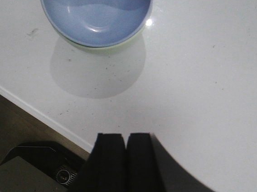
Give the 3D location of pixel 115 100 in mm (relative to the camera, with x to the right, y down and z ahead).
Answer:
(-19, 6, 309)

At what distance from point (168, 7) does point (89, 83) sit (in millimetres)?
172

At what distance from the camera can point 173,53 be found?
32.7 cm

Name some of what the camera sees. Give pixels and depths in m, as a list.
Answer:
- green bowl (103,48): 0.267 m
- blue bowl (95,12): 0.334 m

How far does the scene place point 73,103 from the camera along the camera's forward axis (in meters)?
0.308

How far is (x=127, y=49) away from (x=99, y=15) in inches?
2.71

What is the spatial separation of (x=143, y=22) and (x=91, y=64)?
99 mm

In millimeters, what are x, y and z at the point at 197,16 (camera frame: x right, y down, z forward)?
(105, -121, 342)

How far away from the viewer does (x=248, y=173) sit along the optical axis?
0.945 feet

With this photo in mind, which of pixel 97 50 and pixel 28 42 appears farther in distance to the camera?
pixel 28 42

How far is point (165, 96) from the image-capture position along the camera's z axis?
31.1 centimetres

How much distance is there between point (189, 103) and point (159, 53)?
8.3 cm

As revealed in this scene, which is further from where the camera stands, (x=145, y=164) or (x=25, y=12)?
(x=25, y=12)

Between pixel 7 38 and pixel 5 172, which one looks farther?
pixel 5 172

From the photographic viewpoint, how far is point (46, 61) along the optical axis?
0.323m

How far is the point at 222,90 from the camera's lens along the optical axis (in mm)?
314

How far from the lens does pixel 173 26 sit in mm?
338

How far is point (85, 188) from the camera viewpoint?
0.077m
